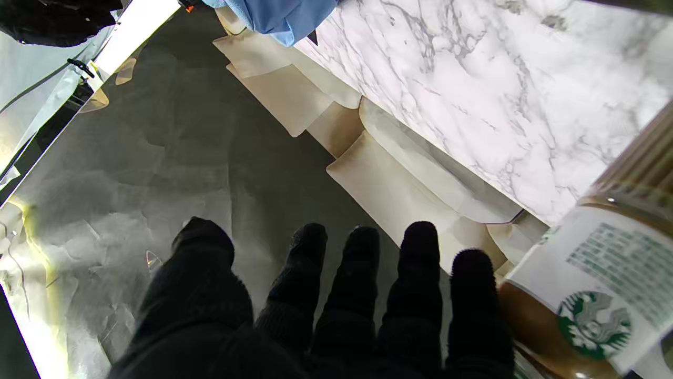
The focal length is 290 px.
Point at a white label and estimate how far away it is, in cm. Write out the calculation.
Position in the image: (597, 267)
Edge pixels: (560, 329), (658, 231)
Apparent size = √((658 - 560)² + (329 - 231)²) = 139 px
Real size ≈ 4.1 cm
Depth = focal length · real size / apparent size = 290 · 4.1 / 139 = 8.6 cm
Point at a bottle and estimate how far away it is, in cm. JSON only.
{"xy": [587, 287], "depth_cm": 8.7}
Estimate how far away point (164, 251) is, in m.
0.77
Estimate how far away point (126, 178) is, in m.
0.83
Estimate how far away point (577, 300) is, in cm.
8.8
